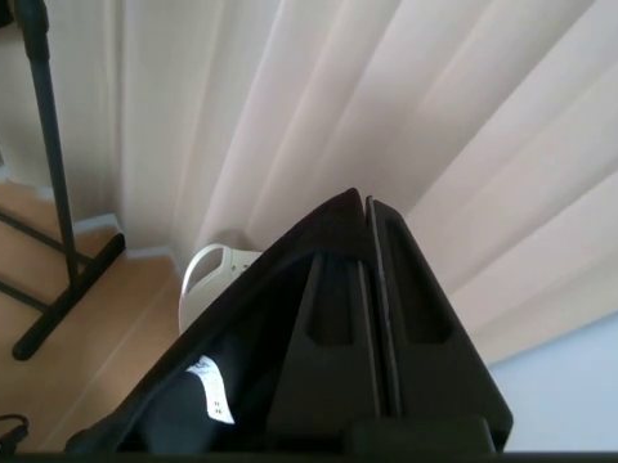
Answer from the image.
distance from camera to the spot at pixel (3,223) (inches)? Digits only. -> 48
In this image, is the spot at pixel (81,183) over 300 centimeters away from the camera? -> No.
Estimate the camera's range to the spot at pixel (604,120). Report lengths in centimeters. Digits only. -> 53
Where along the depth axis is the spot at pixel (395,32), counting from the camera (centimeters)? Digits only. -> 57
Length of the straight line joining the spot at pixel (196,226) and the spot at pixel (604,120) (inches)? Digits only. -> 35
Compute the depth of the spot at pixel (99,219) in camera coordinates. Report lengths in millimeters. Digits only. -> 1299
